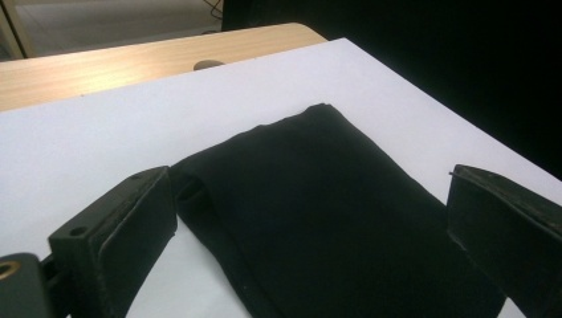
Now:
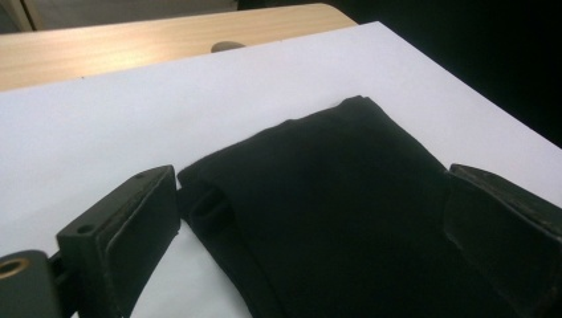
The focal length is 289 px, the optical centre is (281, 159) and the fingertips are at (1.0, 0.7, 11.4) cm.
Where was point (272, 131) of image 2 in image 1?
[245, 135]
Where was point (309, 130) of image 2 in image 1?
[277, 133]
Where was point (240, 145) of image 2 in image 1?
[218, 146]
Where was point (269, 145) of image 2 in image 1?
[242, 145]
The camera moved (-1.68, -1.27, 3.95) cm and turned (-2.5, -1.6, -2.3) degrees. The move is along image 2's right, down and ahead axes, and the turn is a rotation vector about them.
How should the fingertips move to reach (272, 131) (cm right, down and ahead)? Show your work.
Same point in image 1: (245, 135)
Lens distortion: small
Corrected for the turn = (245, 135) rotated by (2.5, 1.6, 2.3) degrees = (254, 121)
Parallax in x = 254 - 272 = -18 px
Pixels from centre = 254 - 281 = -27 px
Depth = (focal length · move right - pixels from centre · move ahead) / parallax = (289 · (-1.68) - (-27) · 3.95) / (-18) = (-485.52 - (-106.65)) / (-18) = -378.87 / (-18) = 21.0 cm
Right of the camera = (x - centre x) · depth / focal length = (272 - 281) · 21.0 / 289 = -0.7 cm
Down from the camera = (y - centre y) · depth / focal length = (131 - 159) · 21.0 / 289 = -2.0 cm
From the fingertips = (right, down, depth) - fingertips = (-0.7, -2.0, 21.0) - (1.0, 0.7, 11.4) = (-1.7, -2.7, 9.6) cm
If I closed now, would that point be between the fingertips? no
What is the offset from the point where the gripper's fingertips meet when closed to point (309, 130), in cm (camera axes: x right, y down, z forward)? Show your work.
Same point in image 1: (277, 133)
Lens distortion: small
Corrected for the turn = (277, 133) rotated by (2.5, 1.6, 2.3) degrees = (286, 120)
Parallax in x = 286 - 309 = -23 px
Pixels from centre = 286 - 281 = 5 px
Depth = (focal length · move right - pixels from centre · move ahead) / parallax = (289 · (-1.68) - 5 · 3.95) / (-23) = (-485.52 - 19.75) / (-23) = -505.27 / (-23) = 22.0 cm
Right of the camera = (x - centre x) · depth / focal length = (309 - 281) · 22.0 / 289 = 2.1 cm
Down from the camera = (y - centre y) · depth / focal length = (130 - 159) · 22.0 / 289 = -2.2 cm
From the fingertips = (right, down, depth) - fingertips = (2.1, -2.2, 22.0) - (1.0, 0.7, 11.4) = (1.1, -2.9, 10.6) cm
If I closed now, would that point be between the fingertips? no
